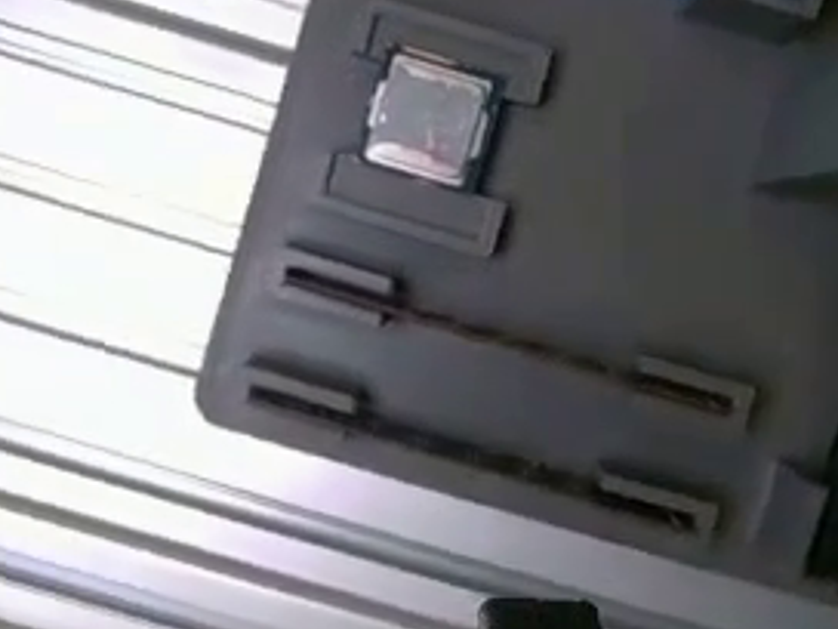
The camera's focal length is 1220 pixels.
Would the small square silver processor chip go between two walls 70 millimeters apart?
Answer: Yes.
what depth is the small square silver processor chip at
Answer in mm. No need to be exact. Number only.
Answer: 353
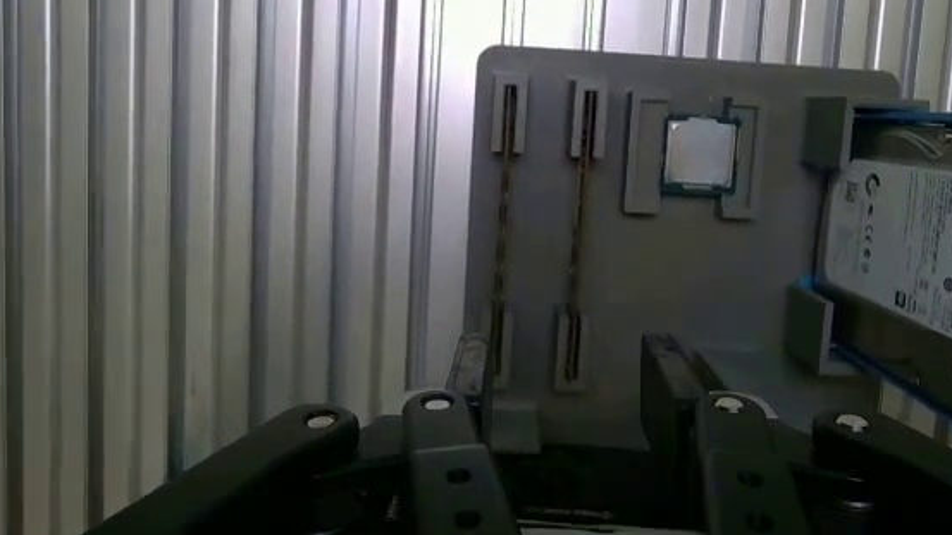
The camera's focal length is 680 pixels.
Would the square silver processor go between two walls 10 millimeters apart?
Answer: No.
what depth is the square silver processor at
Answer in mm. No need to be exact. Number only.
Answer: 315
